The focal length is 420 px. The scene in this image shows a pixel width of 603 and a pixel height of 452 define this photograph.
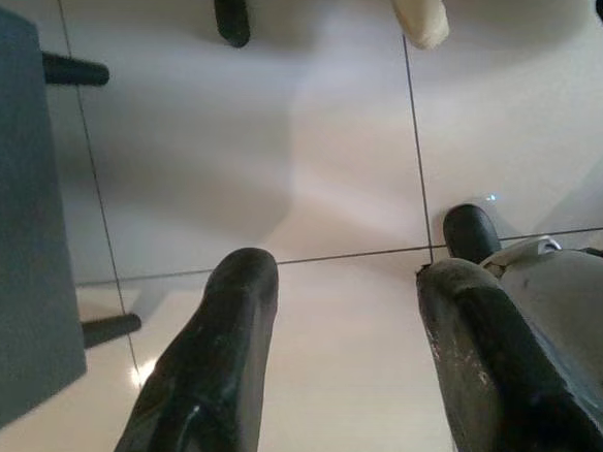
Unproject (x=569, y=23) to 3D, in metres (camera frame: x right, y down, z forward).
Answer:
(0.337, -0.255, 0.529)

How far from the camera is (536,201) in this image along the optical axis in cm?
56.8

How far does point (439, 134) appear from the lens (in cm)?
58.6

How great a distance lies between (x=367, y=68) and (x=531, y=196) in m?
0.286

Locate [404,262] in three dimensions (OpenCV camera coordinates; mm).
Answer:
(152, 55, 621)

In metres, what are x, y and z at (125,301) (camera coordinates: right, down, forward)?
(-0.310, 0.135, 0.754)

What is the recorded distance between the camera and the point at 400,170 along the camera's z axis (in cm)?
60.6

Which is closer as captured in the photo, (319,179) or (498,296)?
(498,296)

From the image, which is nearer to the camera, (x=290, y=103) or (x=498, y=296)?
(x=498, y=296)

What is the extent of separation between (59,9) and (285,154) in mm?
446

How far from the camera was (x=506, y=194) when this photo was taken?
57.6 cm

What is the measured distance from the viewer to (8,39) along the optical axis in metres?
0.491

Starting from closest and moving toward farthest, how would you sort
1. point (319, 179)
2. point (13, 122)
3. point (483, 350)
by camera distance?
point (483, 350) < point (13, 122) < point (319, 179)

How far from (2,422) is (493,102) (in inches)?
28.67

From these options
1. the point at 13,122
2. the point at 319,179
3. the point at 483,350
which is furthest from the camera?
the point at 319,179

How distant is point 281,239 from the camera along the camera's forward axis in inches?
26.07

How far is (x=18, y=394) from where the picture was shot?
520mm

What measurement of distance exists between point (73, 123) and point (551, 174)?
2.454 ft

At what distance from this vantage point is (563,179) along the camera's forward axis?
556 millimetres

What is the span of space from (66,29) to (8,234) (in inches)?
15.50

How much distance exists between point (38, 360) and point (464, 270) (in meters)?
0.611

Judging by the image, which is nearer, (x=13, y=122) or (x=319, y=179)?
(x=13, y=122)

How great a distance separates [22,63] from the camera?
50.7cm
